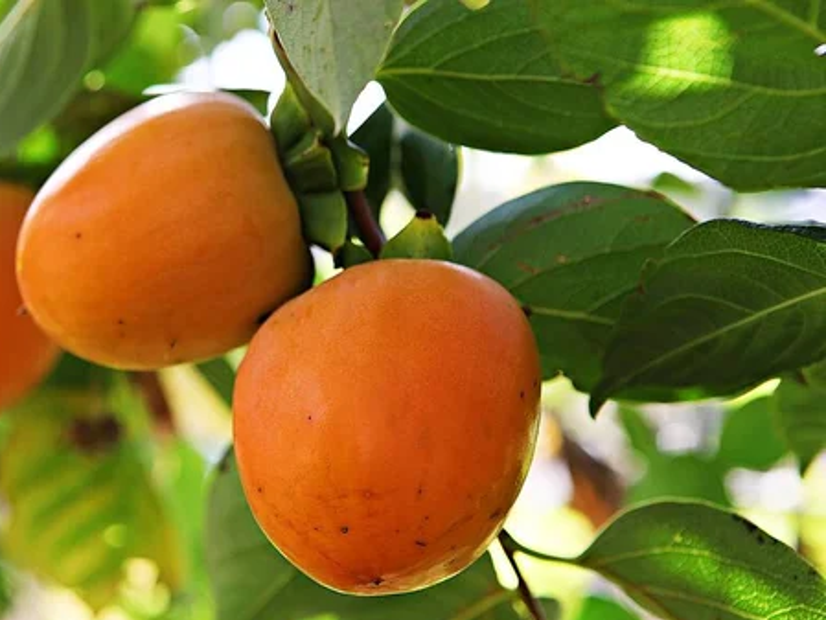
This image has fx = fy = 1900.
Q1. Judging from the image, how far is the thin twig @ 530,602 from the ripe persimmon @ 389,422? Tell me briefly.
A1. Looks like 10.4 cm.

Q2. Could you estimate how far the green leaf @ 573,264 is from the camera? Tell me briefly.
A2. 44.4 cm or so.

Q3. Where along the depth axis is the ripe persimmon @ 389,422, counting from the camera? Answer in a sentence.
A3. I'd estimate 38.1 cm.

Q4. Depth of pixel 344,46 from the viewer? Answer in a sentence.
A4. I'd estimate 34.8 cm.

